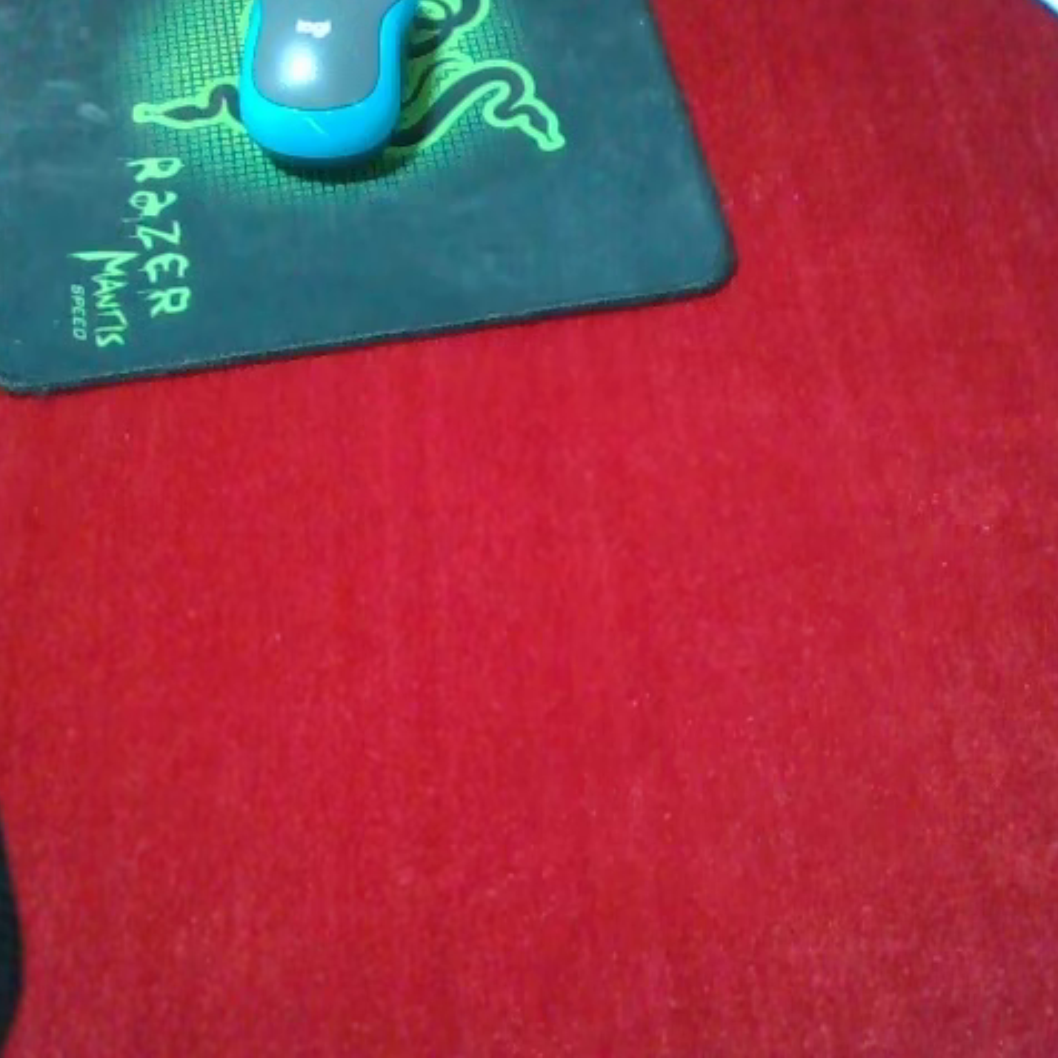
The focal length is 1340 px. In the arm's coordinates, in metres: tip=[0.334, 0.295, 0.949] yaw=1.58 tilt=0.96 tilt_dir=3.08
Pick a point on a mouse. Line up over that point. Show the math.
Mouse: pixel (325, 52)
Where the gripper would land: below the picture
Gap right in the picture ≈ -0.049 m
Gap up in the picture ≈ 0.333 m
Picture right, in the arm's axes = (cos(yaw), sin(yaw)) = (cos(1.58), sin(1.58)) = (-0.009, 1.000)
Picture up, in the arm's axes = (-sin(yaw), cos(yaw)) = (-1.000, -0.009)
Move = gap right * picture right + gap up * picture up = -0.049 * (-0.009, 1.000) + 0.333 * (-1.000, -0.009) = (-0.333, -0.052) m
Target = tip + move = (0.334, 0.295) + (-0.333, -0.052) = (0.001, 0.243) m
Length of the move = sqrt((-0.333)^2 + (-0.052)^2) = 0.337 m
Lined up to begin with (within 0.02 m)? 0.337 >= 0.02, so no
